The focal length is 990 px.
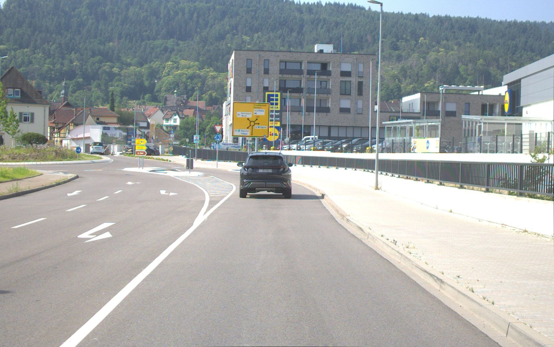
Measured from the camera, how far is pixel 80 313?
380 inches

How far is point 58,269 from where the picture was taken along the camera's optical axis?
13297 millimetres

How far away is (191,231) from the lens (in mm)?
20017

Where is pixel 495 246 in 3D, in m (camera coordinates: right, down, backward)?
(3.58, 1.23, -16.05)

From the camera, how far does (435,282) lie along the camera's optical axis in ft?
40.1

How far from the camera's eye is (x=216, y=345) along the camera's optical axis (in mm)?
8081

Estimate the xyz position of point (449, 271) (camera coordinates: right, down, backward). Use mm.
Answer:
(2179, 1262, -12360)

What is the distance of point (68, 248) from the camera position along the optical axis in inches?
640

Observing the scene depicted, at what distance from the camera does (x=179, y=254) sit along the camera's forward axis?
15403 mm

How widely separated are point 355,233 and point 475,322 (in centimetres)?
1051

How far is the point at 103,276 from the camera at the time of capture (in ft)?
41.2

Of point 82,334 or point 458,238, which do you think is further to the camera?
point 458,238

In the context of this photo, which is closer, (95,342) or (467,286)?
(95,342)

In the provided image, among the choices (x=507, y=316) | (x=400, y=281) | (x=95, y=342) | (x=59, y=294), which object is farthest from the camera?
(x=400, y=281)

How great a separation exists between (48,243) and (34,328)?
8.62 m

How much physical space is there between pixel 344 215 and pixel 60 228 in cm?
808

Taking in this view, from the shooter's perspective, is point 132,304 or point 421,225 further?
point 421,225

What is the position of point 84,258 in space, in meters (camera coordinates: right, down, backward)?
(-2.86, 1.31, -14.76)

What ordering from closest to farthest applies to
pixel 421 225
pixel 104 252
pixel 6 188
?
pixel 104 252 < pixel 421 225 < pixel 6 188

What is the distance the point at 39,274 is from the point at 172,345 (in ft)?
16.9

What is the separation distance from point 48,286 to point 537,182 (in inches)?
447

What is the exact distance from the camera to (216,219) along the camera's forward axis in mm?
23887

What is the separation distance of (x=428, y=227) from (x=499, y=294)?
30.8 feet
